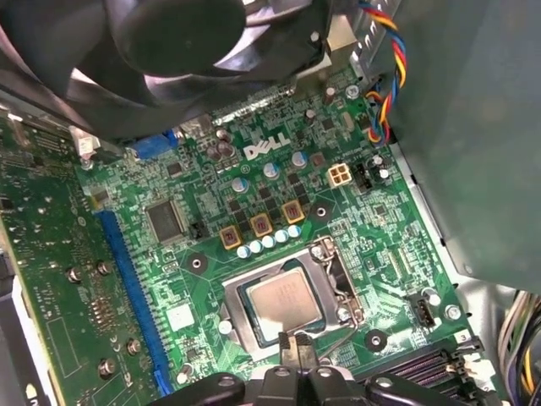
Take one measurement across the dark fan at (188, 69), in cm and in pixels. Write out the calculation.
Actual size: about 9.3 cm
Opposite edges: (24, 69), (300, 69)
Apparent size = 300 - 24 = 276 px
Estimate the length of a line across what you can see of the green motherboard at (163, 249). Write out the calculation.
Actual size: about 18.5 cm
Opposite edges: (19, 271), (419, 212)
Apparent size = sqrt((419 - 19)^2 + (271 - 212)^2) = 404 px
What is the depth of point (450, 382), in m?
0.171
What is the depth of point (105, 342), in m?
0.144
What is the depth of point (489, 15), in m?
0.098
